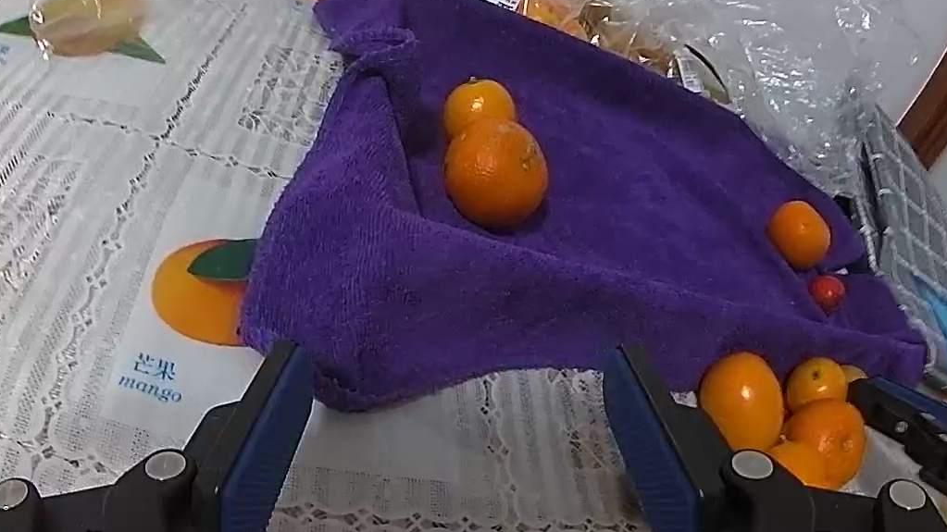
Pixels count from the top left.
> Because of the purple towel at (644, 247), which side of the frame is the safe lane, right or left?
Left.
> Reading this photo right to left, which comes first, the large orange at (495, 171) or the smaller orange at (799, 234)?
The smaller orange.
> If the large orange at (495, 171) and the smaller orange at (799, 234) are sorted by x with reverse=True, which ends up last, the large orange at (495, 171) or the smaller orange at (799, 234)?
The large orange.
